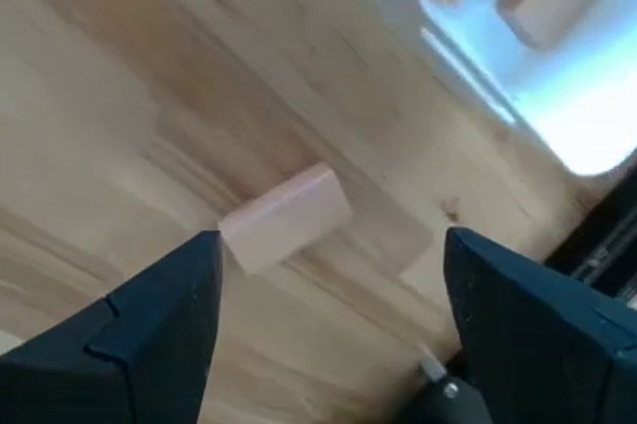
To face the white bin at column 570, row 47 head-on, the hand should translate 5.0 inches right and 0.7 inches up.
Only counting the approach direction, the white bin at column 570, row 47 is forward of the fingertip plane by 6.4 inches.
